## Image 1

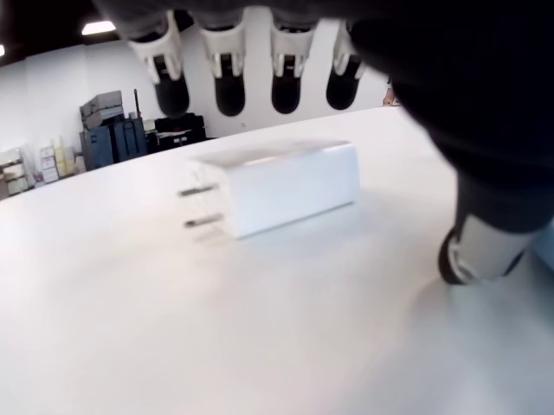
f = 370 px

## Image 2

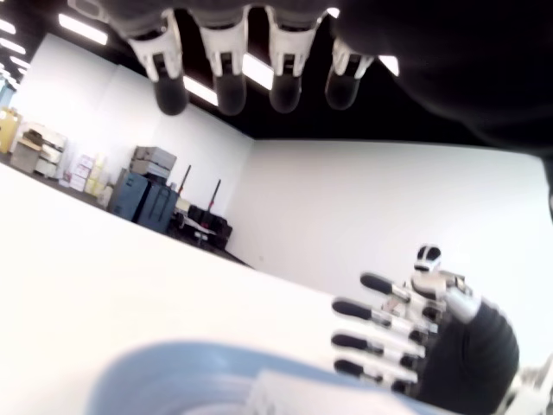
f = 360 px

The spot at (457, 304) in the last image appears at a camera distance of 18 cm.
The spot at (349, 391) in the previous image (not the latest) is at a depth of 6 cm.
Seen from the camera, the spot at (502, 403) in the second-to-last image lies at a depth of 4 cm.
